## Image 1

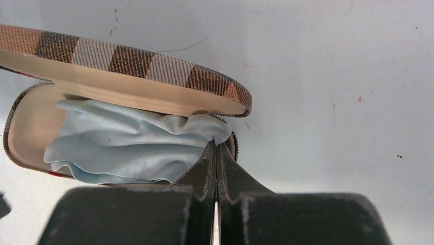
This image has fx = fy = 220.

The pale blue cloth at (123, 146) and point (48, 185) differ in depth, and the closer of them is the pale blue cloth at (123, 146).
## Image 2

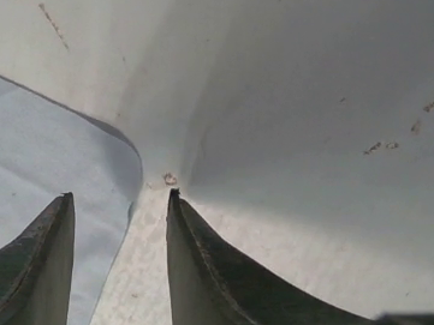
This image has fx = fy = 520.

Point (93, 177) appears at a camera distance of 16.3 cm.
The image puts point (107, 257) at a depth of 17.4 cm.
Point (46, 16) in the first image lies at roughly 16.7 cm from the camera.
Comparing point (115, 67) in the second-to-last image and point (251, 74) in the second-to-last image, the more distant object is point (251, 74) in the second-to-last image.
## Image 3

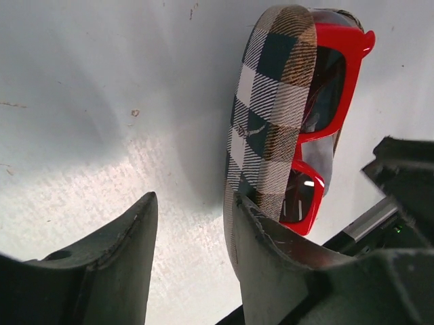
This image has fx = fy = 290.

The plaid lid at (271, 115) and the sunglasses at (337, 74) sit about 6.0 cm from each other.
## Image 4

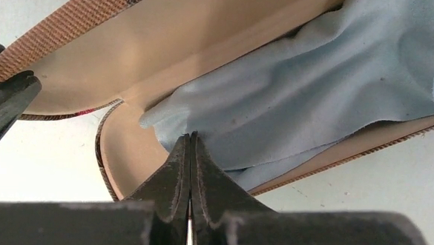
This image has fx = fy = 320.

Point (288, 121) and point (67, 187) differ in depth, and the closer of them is point (288, 121).
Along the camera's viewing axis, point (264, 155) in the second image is 14.9 cm out.
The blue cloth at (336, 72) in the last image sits 13.0 cm from the camera.
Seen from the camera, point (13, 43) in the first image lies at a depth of 9.1 cm.
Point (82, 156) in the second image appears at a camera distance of 16.1 cm.
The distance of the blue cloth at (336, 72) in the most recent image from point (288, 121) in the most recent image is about 2.7 cm.
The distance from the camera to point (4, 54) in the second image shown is 15.3 cm.
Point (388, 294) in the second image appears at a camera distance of 15.8 cm.
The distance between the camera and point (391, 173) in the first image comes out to 14.7 cm.
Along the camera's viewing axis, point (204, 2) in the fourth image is 10.1 cm out.
